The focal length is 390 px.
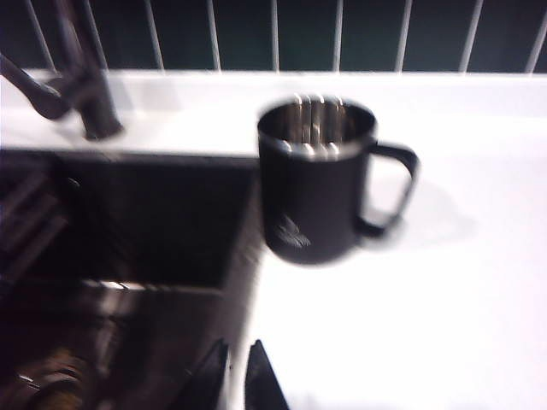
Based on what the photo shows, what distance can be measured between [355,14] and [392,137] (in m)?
0.149

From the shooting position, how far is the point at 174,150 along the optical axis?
1.493ft

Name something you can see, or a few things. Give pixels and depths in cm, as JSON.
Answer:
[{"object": "mug", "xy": [314, 180], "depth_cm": 25.3}]

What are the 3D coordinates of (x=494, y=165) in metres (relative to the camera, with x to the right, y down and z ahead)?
(0.229, -0.041, 0.414)

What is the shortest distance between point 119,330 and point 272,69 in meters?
0.386

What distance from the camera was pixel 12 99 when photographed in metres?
0.545

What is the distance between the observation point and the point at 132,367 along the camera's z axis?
454mm

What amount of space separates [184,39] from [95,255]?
0.305 m

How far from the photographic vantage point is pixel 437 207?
0.359m

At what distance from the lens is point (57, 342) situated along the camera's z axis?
0.484 m

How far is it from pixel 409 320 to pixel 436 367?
3.4cm

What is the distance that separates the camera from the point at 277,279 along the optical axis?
0.296 meters

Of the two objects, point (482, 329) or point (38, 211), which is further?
point (38, 211)

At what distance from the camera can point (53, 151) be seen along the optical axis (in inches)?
17.60

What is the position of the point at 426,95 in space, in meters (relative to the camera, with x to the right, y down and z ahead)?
(0.185, -0.136, 0.489)

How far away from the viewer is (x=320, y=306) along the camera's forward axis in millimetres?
275

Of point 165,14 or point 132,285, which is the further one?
point 132,285

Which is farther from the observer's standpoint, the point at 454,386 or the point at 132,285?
the point at 132,285
